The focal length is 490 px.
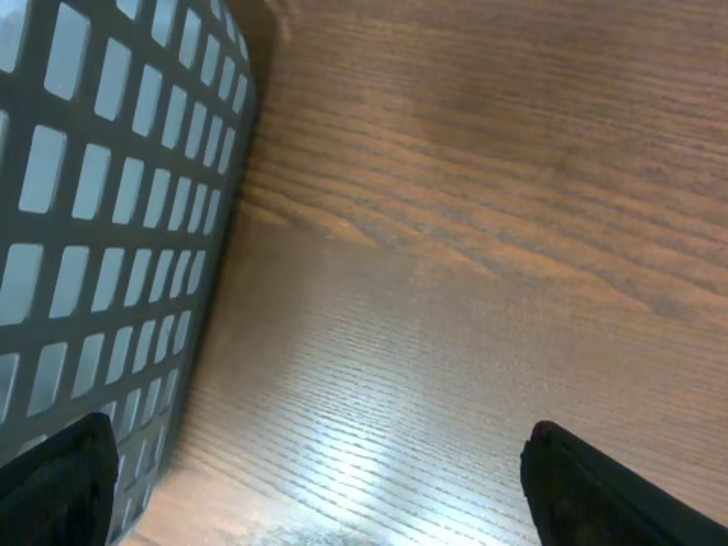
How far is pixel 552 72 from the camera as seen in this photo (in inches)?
11.77

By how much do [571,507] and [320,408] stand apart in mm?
254

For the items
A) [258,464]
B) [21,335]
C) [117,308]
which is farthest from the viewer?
[258,464]

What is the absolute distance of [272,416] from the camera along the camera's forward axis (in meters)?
0.328

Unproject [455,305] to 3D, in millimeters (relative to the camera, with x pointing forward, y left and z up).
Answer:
(308, -56, -20)

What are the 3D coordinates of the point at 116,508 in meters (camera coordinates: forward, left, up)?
(0.249, 0.131, -0.125)

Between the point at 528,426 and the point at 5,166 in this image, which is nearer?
the point at 5,166

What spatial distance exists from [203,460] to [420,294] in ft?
0.624

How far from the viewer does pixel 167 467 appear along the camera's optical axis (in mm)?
334

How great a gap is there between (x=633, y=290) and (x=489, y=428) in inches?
4.54

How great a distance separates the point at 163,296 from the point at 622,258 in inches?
10.05

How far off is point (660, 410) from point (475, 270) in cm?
12.8

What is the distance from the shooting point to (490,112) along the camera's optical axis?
1.000 feet

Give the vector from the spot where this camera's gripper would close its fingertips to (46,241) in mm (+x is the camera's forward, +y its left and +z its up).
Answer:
(56, 95, 44)

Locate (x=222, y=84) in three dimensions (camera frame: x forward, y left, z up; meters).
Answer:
(0.252, 0.074, 0.099)

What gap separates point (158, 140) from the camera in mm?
201

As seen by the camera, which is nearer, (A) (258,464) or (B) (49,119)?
(B) (49,119)

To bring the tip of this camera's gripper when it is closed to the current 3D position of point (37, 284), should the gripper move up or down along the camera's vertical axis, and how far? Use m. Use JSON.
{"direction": "up", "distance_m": 0.030}

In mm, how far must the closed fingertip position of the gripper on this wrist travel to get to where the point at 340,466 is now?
244

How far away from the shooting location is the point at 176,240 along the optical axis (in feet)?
0.796

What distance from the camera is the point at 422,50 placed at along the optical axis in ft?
1.023

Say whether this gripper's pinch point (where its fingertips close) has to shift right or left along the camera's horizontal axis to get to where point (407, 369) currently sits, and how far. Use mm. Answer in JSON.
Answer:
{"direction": "right", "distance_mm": 35}

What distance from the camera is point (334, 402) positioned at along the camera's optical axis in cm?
32.1

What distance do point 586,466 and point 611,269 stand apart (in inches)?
9.58

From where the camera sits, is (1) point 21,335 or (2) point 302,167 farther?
(2) point 302,167

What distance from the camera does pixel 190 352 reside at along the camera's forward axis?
0.316 meters

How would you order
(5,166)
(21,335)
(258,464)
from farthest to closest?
(258,464)
(21,335)
(5,166)
